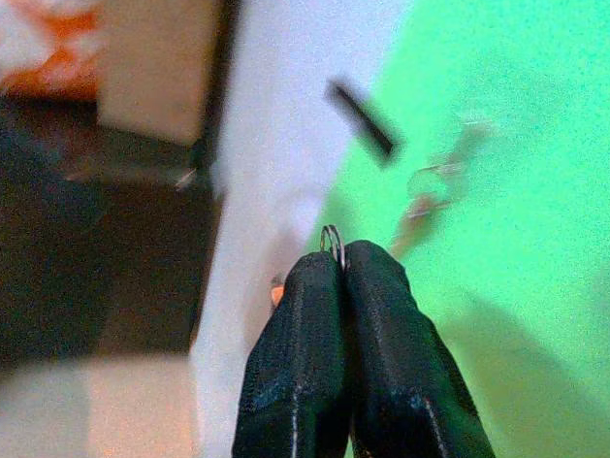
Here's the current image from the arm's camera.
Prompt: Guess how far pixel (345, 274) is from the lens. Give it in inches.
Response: 3.5 in.

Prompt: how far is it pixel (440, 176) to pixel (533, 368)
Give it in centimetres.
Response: 9.2 cm.

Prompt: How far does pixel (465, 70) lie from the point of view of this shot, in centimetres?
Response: 18.1 cm.

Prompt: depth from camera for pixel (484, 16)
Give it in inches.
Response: 6.8 in.

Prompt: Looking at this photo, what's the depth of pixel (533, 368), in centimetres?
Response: 14.3 cm.

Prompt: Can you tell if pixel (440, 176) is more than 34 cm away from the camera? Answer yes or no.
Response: No.

